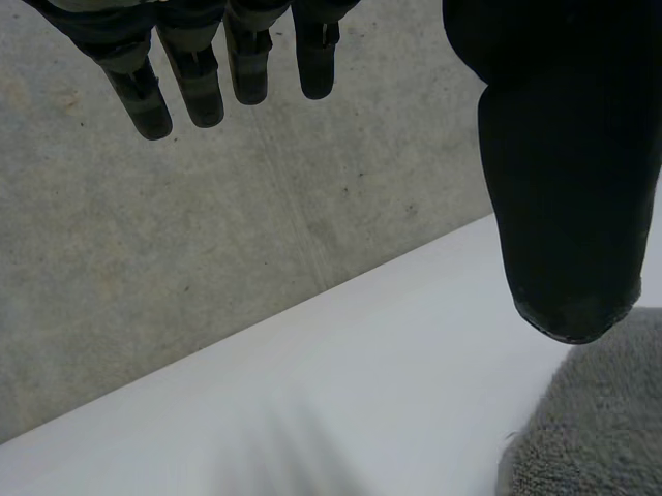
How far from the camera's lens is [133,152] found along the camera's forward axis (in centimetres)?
58.9

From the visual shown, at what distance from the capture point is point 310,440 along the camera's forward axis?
0.392m

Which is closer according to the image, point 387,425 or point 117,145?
point 387,425

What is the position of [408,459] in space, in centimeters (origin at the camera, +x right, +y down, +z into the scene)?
(6.3, 17.1, 33.2)

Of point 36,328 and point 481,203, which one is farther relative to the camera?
point 481,203

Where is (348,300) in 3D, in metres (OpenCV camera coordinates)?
(0.026, 0.079, 0.658)

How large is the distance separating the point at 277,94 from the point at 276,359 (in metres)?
0.414

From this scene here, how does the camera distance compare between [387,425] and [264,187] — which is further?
[264,187]

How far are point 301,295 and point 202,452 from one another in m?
0.322

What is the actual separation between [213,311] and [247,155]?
0.257 metres

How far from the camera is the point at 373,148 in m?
0.726

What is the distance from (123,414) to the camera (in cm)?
53.6

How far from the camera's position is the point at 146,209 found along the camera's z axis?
1.979ft

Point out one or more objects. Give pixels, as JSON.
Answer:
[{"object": "towel", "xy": [595, 435]}]

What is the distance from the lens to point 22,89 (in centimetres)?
53.4

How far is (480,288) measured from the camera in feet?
1.809

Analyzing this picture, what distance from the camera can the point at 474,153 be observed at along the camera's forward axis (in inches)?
31.78

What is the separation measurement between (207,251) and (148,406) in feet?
0.776
